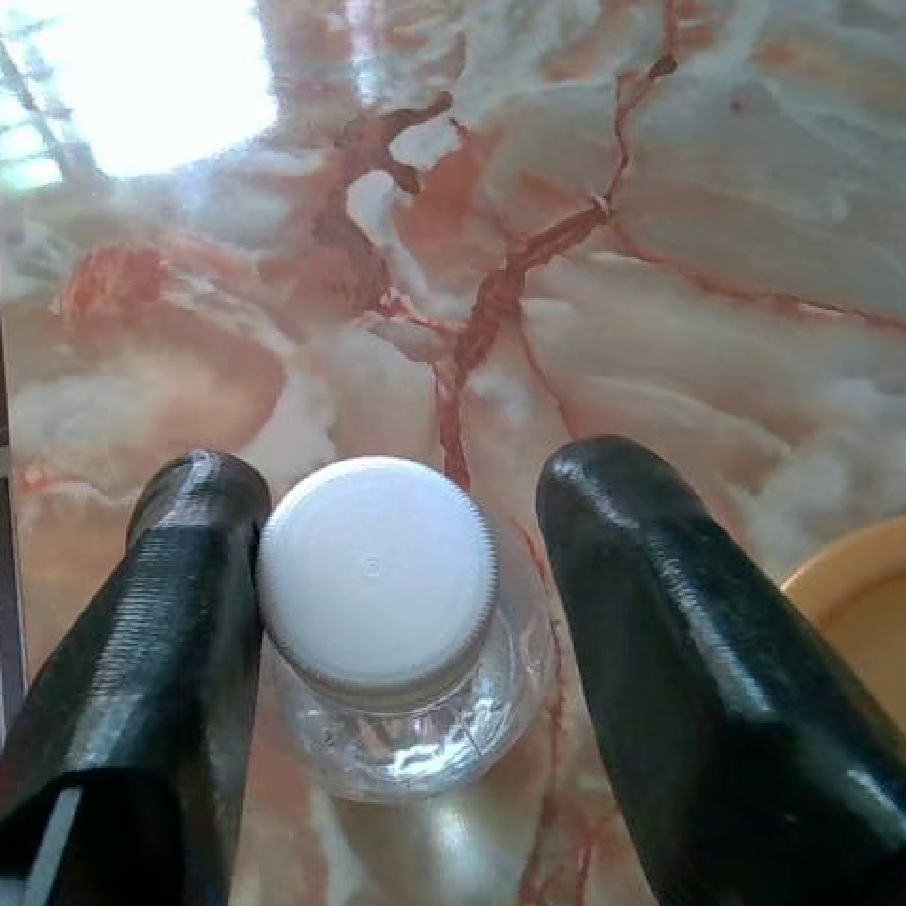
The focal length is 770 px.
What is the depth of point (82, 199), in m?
0.304
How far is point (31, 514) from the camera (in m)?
0.243
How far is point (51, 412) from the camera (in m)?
0.259
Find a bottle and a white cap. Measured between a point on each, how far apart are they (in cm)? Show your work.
Bottle: pixel (410, 665), depth ≈ 8.5 cm
White cap: pixel (376, 555), depth ≈ 8.9 cm
Difference across the image ≈ 1.2 cm
Depth difference = 8.9 - 8.5 = 0.4 cm
Straight-line distance = √(difference across the image² + depth difference²) = √(1.2² + 0.4²) = 1.3 cm
